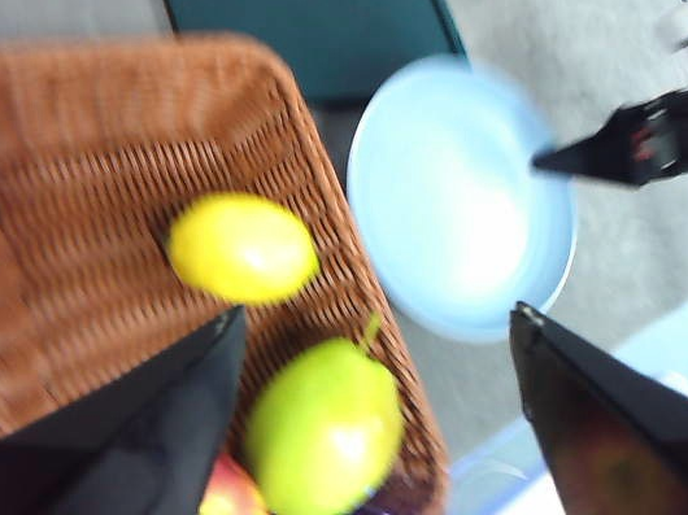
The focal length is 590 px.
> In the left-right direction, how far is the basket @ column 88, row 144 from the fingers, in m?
About 0.161 metres to the left.
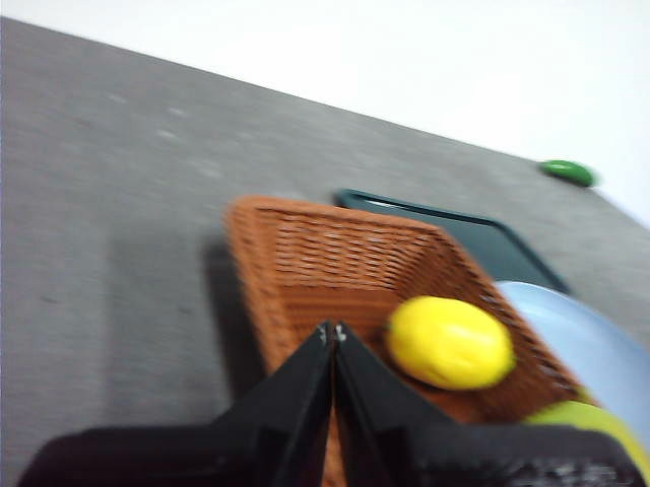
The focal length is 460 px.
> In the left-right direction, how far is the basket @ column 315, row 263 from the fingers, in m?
About 0.013 metres to the left.
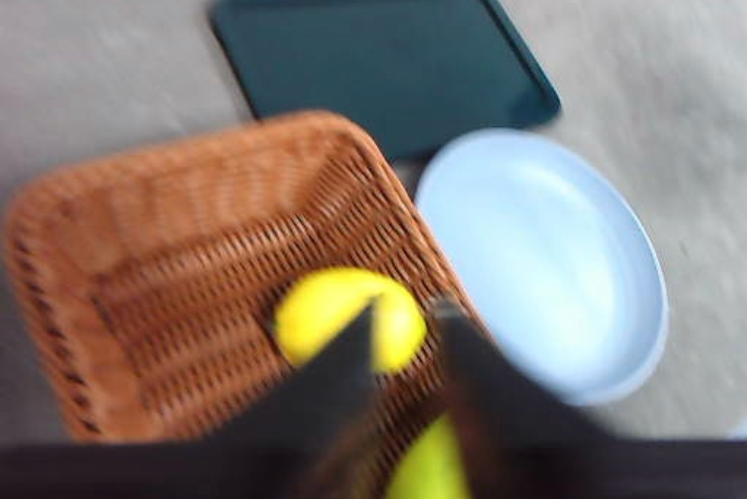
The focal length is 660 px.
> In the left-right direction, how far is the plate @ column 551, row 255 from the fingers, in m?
About 0.106 metres to the right.
